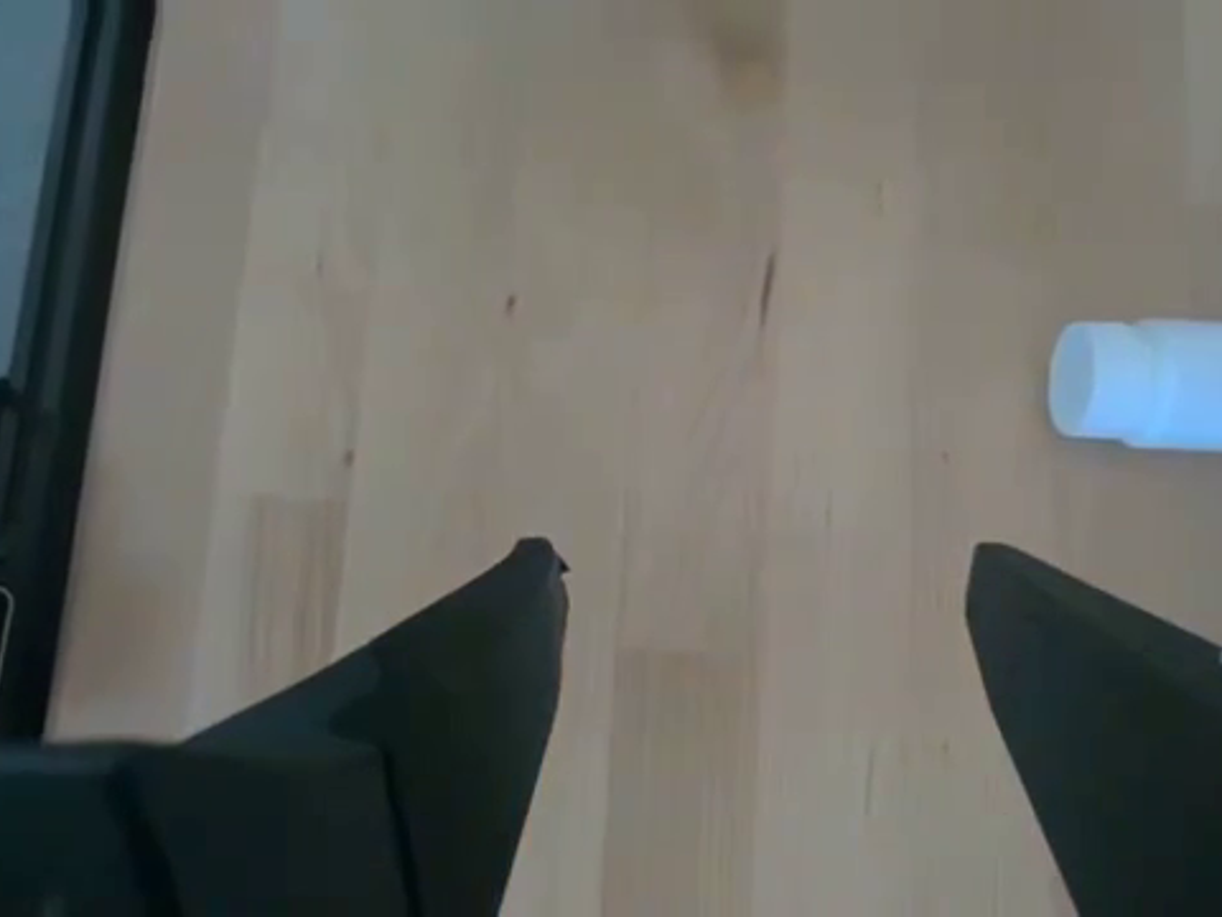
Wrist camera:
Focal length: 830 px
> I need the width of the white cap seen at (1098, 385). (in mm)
Best guess: 31 mm.
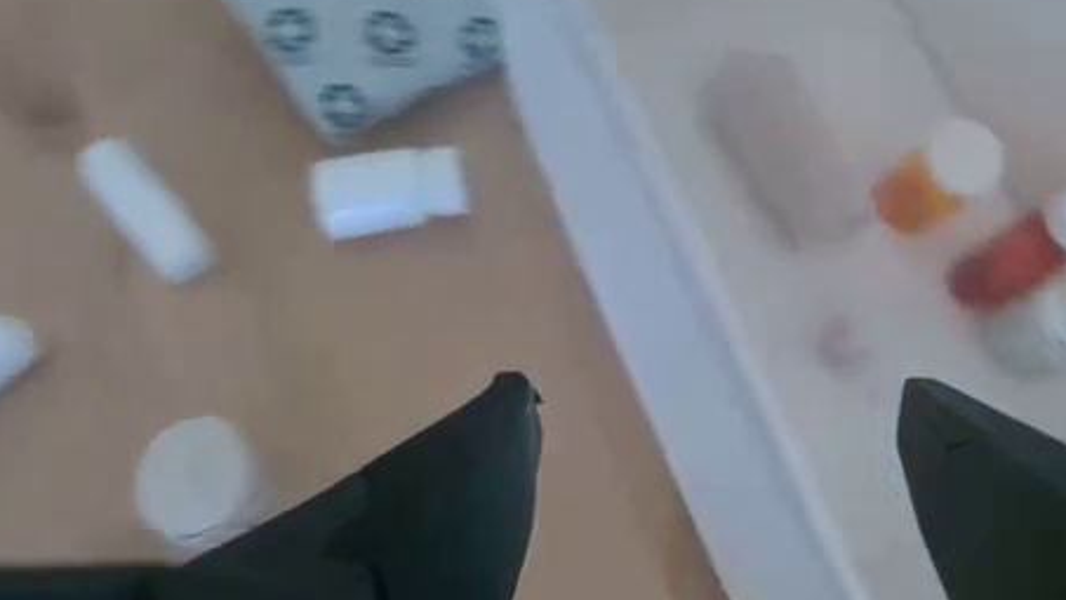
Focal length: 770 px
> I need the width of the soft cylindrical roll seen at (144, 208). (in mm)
Best guess: 31 mm.
